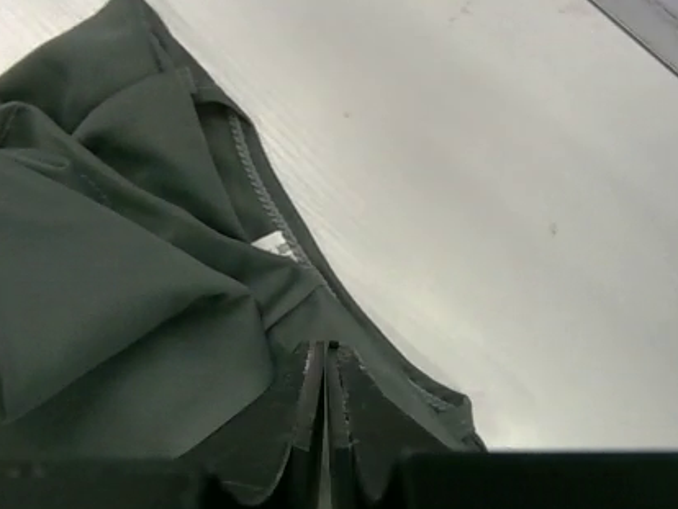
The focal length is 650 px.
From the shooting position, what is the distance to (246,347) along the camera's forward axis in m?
0.251

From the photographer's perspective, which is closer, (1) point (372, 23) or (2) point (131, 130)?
(2) point (131, 130)

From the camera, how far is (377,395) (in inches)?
4.20

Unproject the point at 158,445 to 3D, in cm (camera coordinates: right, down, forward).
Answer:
(-6.9, 7.3, 24.4)

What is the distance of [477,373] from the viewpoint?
266 mm

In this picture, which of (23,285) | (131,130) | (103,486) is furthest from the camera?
(131,130)

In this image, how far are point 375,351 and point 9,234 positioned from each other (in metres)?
0.141

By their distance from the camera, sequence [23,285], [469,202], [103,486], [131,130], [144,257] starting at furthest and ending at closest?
[469,202]
[131,130]
[144,257]
[23,285]
[103,486]

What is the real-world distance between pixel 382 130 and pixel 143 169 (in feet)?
0.329

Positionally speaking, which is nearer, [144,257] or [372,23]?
[144,257]

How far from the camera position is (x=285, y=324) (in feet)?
0.847

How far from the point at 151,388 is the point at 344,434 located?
177mm

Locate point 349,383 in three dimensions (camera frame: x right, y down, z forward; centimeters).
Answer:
(0.2, 2.2, 11.2)

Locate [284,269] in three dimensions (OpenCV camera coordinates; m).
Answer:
(-0.022, 0.006, 0.260)

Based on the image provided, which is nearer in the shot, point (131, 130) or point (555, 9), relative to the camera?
point (131, 130)

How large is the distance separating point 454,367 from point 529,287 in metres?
0.047

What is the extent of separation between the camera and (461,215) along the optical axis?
0.274 metres

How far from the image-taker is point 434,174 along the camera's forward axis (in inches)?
10.85

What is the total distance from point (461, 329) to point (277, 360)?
0.252 feet

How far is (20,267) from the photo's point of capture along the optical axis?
20.8 centimetres

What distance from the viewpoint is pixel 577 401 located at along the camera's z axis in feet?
0.880

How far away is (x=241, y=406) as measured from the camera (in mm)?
248

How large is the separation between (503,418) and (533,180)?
10.1cm
